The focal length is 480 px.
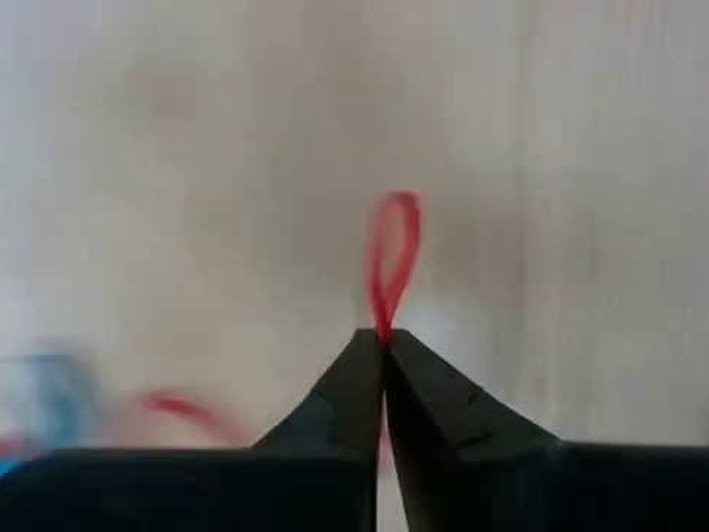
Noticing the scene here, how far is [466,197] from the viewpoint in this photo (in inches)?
4.73

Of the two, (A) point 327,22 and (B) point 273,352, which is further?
(B) point 273,352

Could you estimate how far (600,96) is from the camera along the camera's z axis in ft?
0.37

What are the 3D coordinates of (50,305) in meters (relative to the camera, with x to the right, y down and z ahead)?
(-0.087, 0.011, 0.134)

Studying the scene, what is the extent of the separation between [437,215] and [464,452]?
7.4cm

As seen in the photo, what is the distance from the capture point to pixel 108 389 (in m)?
0.14

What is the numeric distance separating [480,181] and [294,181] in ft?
0.15

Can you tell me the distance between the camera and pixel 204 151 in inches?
4.71

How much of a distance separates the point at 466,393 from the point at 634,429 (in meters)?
0.09

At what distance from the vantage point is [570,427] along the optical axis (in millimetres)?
137

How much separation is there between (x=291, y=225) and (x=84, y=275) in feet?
0.20

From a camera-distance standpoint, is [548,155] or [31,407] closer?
[548,155]

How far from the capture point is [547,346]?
13.0 cm

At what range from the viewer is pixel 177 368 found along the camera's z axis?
0.14m

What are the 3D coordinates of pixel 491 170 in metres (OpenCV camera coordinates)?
(0.033, -0.023, 0.118)

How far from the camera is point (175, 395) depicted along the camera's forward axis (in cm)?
14.0

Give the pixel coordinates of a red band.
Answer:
[393, 253]

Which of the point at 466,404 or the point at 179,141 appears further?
the point at 179,141
